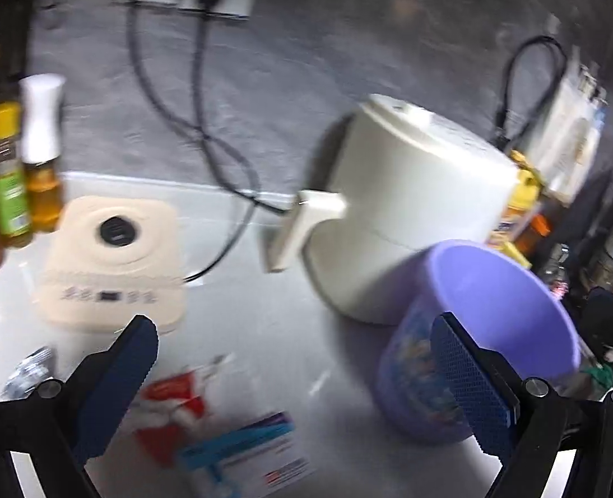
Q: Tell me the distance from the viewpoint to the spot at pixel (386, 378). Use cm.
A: Looks like 34.3 centimeters.
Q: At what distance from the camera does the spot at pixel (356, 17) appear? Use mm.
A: That's 394 millimeters.
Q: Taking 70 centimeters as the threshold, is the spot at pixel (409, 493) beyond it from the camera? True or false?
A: false
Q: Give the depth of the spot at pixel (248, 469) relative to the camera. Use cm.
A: 23.7 centimeters or so.
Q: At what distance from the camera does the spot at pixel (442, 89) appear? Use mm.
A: It's about 504 millimeters away.
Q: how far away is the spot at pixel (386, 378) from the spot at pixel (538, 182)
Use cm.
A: Just about 58.5 centimeters.
